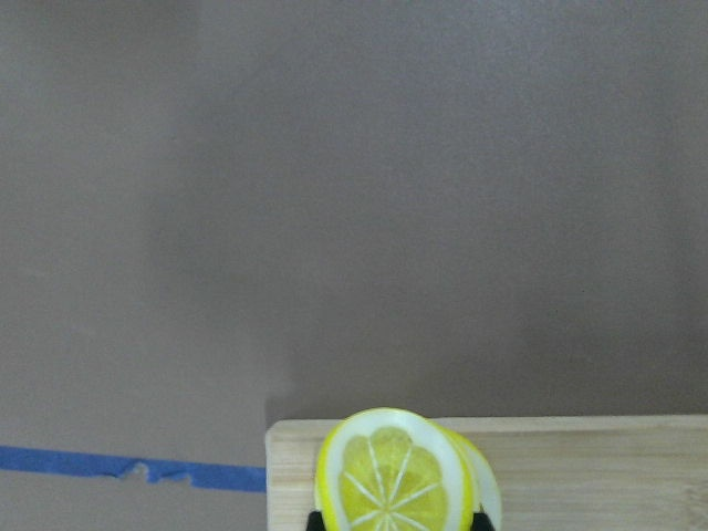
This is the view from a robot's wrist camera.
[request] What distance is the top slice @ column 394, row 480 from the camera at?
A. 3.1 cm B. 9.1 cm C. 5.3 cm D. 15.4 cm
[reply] D
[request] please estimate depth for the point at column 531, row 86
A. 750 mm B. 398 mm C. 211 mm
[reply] C
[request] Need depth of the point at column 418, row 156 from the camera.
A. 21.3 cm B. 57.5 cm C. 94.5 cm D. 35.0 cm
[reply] A
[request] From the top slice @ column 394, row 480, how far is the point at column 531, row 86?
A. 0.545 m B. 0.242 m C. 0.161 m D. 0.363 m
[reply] C
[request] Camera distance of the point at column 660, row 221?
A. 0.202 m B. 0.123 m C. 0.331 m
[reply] A
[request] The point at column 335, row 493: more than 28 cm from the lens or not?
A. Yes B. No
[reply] B
